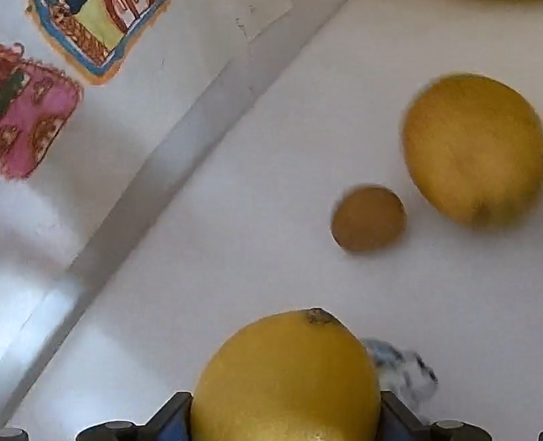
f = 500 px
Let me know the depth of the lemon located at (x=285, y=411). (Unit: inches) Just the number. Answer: 4.3
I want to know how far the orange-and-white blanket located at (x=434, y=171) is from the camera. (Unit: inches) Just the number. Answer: Orange-and-white blanket not found
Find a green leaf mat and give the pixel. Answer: No green leaf mat in view
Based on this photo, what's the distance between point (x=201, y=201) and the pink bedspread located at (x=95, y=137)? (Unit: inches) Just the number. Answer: Not in frame
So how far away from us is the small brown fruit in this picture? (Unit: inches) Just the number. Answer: 7.2
